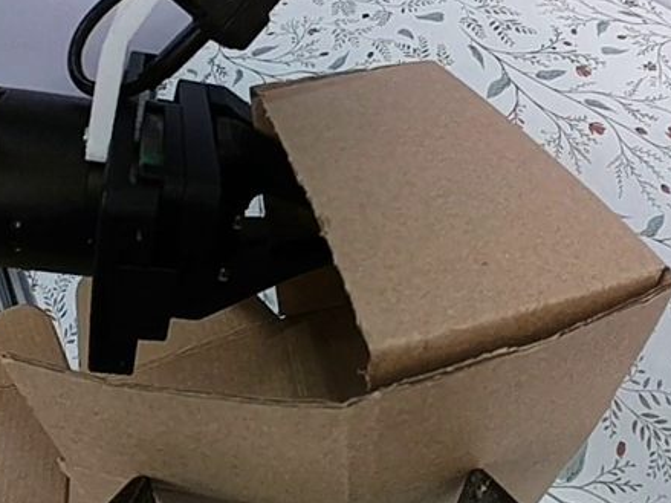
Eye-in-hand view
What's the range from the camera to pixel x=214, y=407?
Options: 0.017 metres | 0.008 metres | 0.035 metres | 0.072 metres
0.072 metres
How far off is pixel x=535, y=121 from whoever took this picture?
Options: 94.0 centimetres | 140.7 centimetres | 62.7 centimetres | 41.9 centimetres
41.9 centimetres
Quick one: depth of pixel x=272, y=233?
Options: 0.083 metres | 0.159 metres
0.159 metres
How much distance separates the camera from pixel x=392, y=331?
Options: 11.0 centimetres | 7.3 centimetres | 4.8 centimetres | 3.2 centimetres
7.3 centimetres
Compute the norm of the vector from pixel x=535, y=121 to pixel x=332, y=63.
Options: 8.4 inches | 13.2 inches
8.4 inches
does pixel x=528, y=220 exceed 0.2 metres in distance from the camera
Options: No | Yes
No
